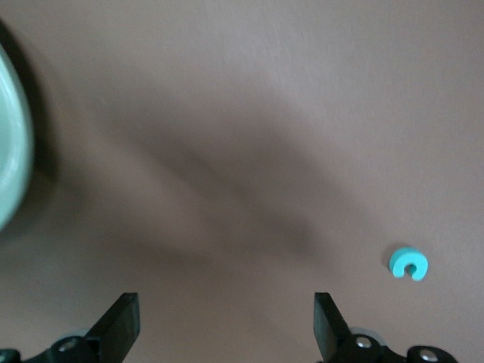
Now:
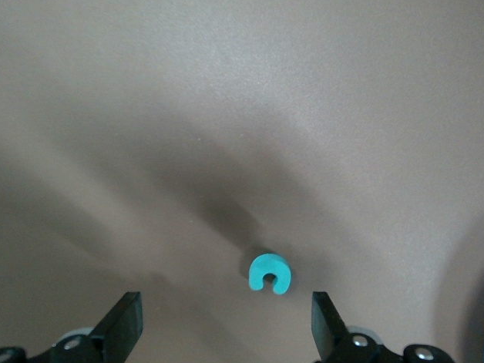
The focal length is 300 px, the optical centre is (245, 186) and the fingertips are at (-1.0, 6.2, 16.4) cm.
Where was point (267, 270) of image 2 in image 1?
[407, 261]
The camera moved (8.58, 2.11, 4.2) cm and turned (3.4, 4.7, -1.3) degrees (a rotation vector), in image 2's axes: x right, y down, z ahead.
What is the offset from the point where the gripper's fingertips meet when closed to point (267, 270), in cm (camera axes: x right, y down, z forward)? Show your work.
Match in image 1: (407, 261)
Lens distortion: small
With the camera's turn undone = (407, 261) rotated by (-3.4, -4.7, 1.3) degrees = (377, 280)
Parallax in x = 377 − 267 = 110 px
Pixels from centre = 377 − 245 = 132 px
Depth = (focal length × move right − pixels from centre × move ahead) / parallax = (300 × 8.58 − 132 × 4.2) / 110 = (2574 − 554.4) / 110 = 2019.6 / 110 = 18.4 cm
Right of the camera = (x − centre x) × depth / focal length = (267 − 245) × 18.4 / 300 = 1.3 cm
Down from the camera = (y − centre y) × depth / focal length = (270 − 186) × 18.4 / 300 = 5.2 cm
From the fingertips = (right, down, depth) − fingertips = (1.3, 5.2, 18.4) − (-1.0, 6.2, 16.4) = (2.3, -1.0, 2.0) cm
Would closing now pinch that exact spot? no
